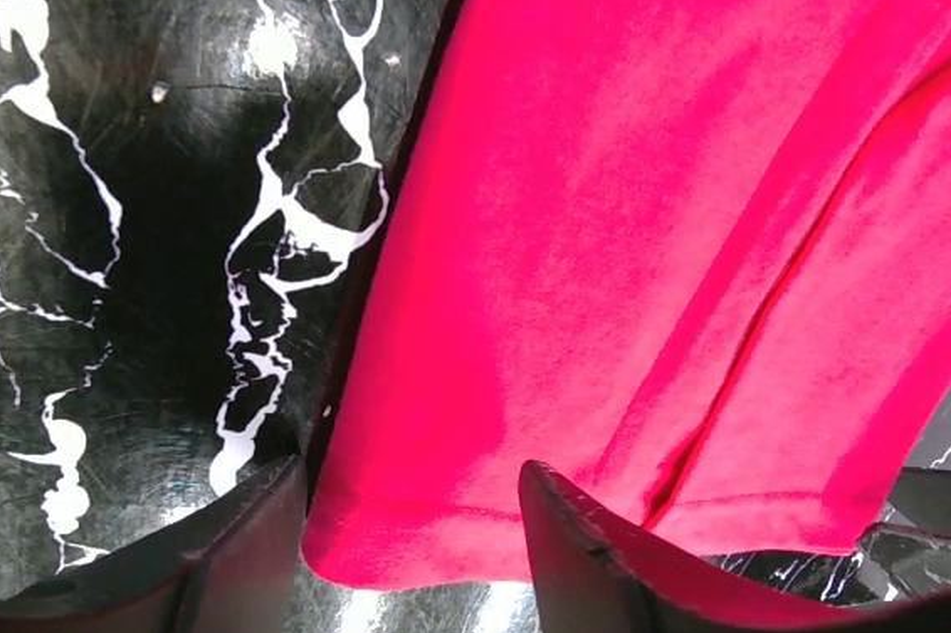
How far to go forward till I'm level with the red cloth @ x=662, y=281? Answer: 4.2 centimeters
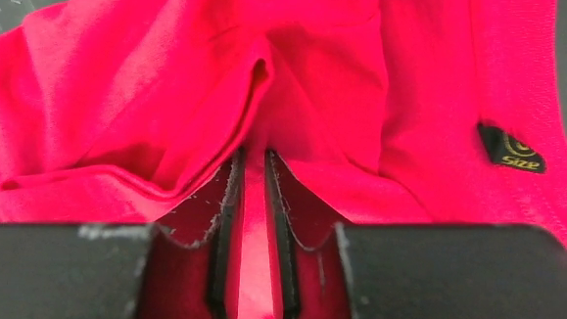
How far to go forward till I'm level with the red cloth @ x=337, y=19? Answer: 2.5 centimeters
